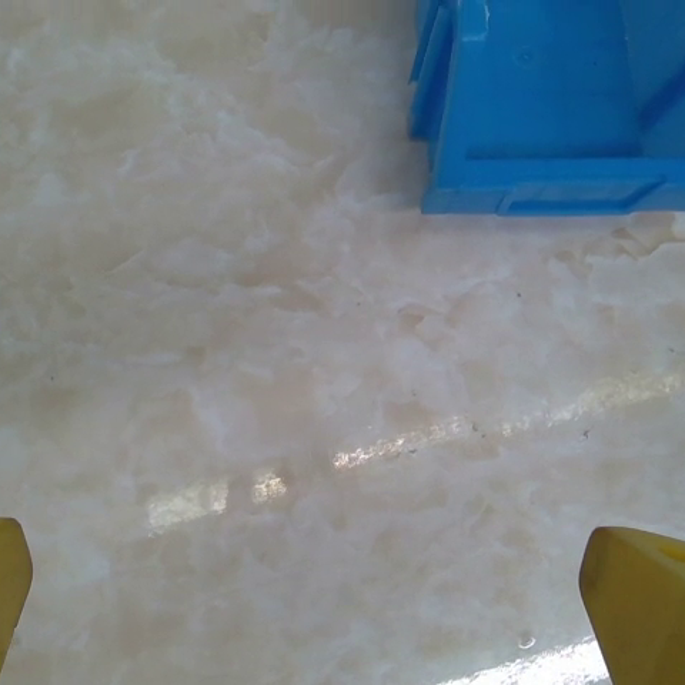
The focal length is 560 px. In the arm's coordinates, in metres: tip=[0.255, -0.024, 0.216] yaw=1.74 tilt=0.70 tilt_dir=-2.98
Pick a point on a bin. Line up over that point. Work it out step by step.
Bin: pixel (567, 129)
Going straight down, the gripper lands at: (299, 509)
Gap right in the image ≈ 0.158 m
Gap up in the image ≈ 0.220 m
Image right, in the arm's axes = (cos(yaw), sin(yaw)) = (cos(1.74), sin(1.74)) = (-0.168, 0.986)
Image up, in the arm's axes = (-sin(yaw), cos(yaw)) = (-0.986, -0.168)
Move = gap right × image right + gap up × image up = 0.158 × (-0.168, 0.986) + 0.220 × (-0.986, -0.168) = (-0.243, 0.119) m
Goal = tip + move = (0.255, -0.024) + (-0.243, 0.119) = (0.012, 0.095) m
Distance to move = √((-0.243)² + 0.119²) = 0.271 m
Lined up before the move (within 0.02 m)? 0.271 ≥ 0.02, so no
